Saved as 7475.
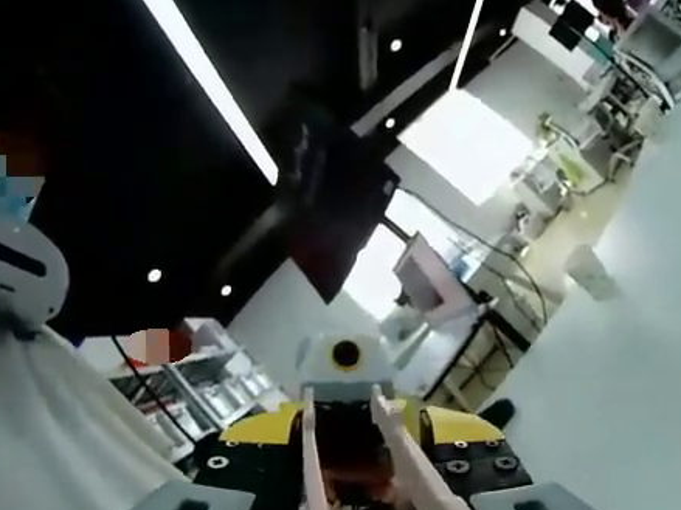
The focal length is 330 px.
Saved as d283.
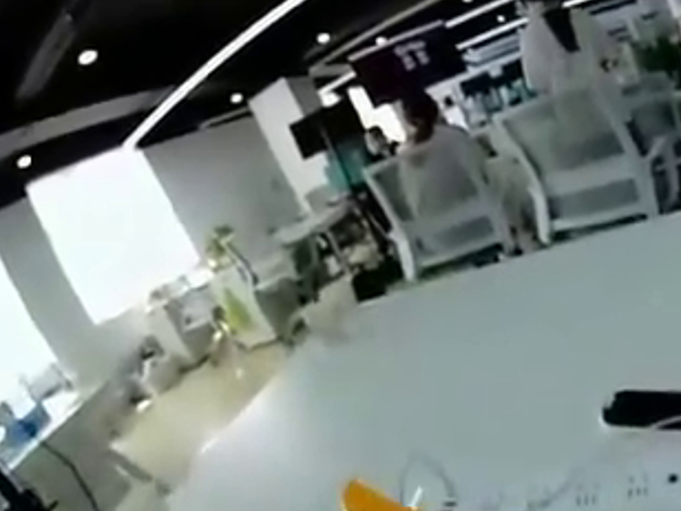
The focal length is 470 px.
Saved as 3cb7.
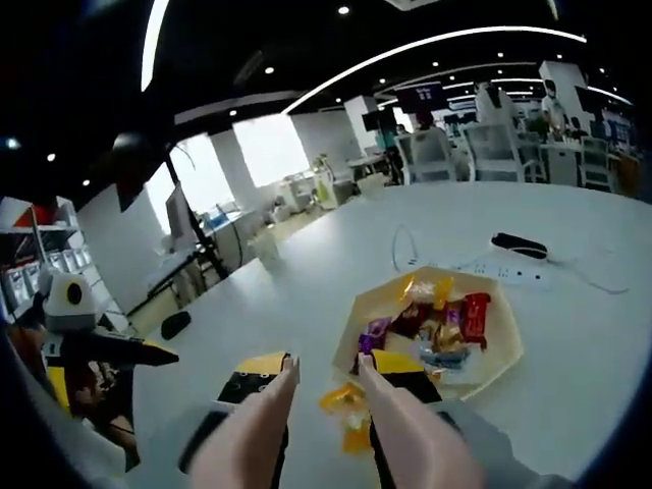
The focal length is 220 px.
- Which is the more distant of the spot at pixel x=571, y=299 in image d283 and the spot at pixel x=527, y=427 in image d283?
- The spot at pixel x=571, y=299 in image d283
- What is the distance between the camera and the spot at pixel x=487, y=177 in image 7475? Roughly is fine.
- 4.7 m
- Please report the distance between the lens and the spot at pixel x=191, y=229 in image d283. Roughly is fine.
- 5.5 m
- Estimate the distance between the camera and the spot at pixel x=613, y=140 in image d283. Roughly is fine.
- 1.4 m
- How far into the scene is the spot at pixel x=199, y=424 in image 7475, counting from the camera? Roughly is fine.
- 1.7 m
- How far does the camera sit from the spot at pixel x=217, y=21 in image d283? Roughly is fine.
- 4.1 m
